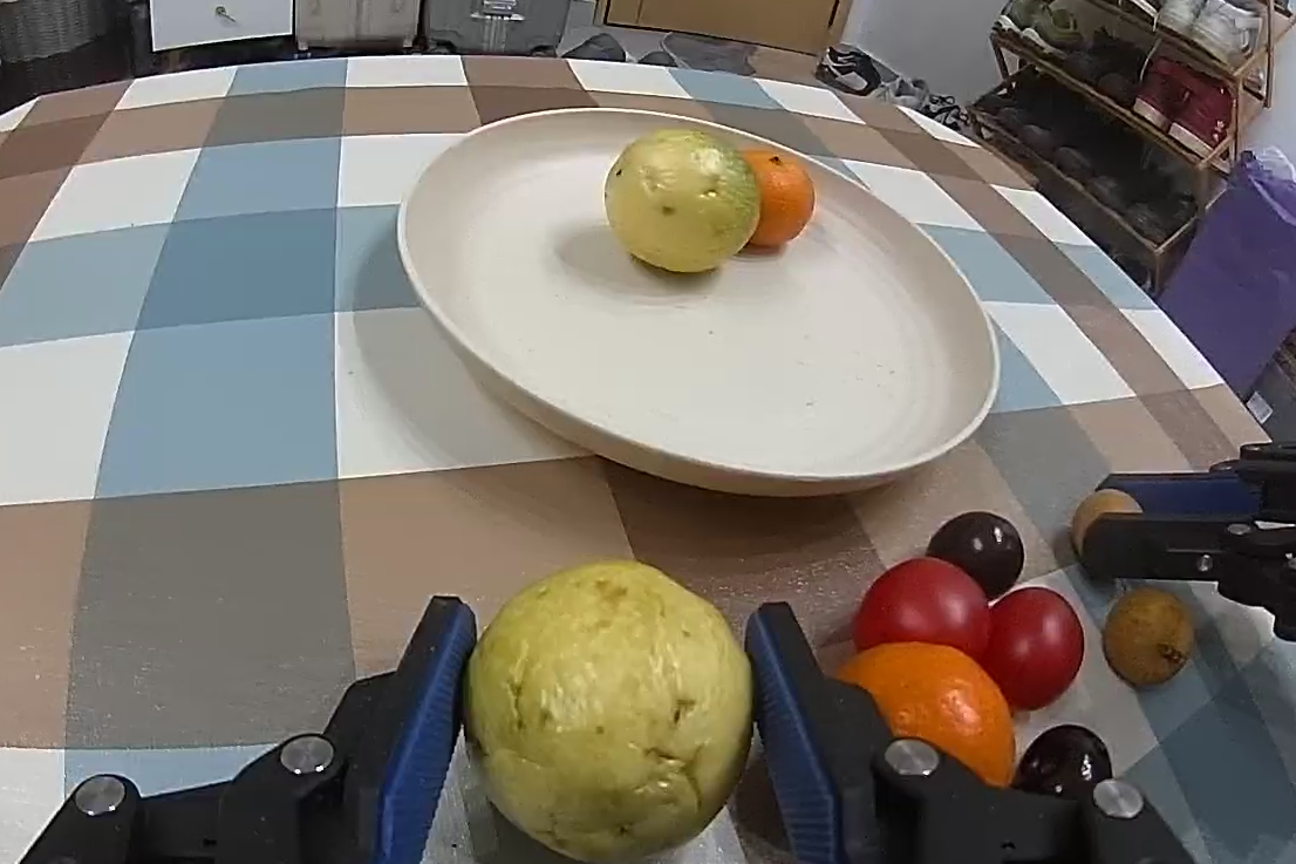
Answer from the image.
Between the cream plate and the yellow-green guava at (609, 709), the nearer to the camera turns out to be the yellow-green guava.
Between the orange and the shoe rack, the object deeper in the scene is the shoe rack.
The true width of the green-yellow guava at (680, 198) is 4.9 cm.
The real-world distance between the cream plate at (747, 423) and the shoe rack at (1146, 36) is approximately 167.9 cm.
